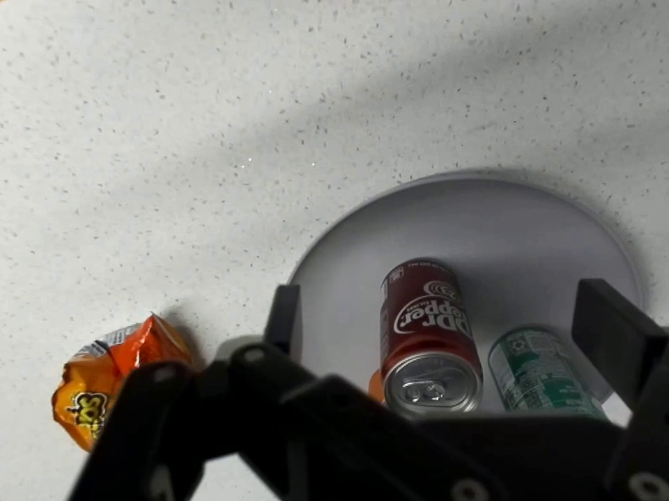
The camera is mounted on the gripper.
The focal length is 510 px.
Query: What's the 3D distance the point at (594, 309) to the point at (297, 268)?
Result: Approximately 23.8cm
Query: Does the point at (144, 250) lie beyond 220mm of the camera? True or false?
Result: True
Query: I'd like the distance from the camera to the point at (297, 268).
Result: Approximately 36.2cm
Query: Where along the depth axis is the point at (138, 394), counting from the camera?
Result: Approximately 10.2cm
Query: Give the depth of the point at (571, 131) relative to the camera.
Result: Approximately 31.3cm
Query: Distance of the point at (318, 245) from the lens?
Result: Approximately 35.4cm
